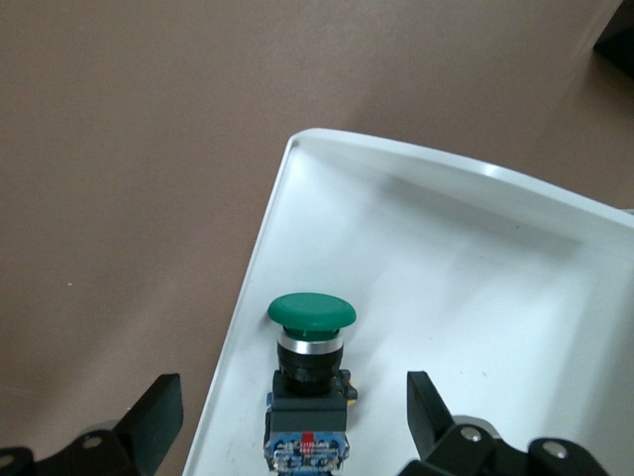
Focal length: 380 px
### How far away from the viewer does the green-capped button at (311,316) sit? Give it in mm.
Its depth is about 184 mm.

### how far is the green-capped button at (311,316) off the gripper line vertically in the hand cam
Give it in mm.
Roughly 20 mm up.

### How far must the arm move sideways so the gripper is aligned with the green-capped button at (311,316)? Give it in mm.
About 7 mm to the right.

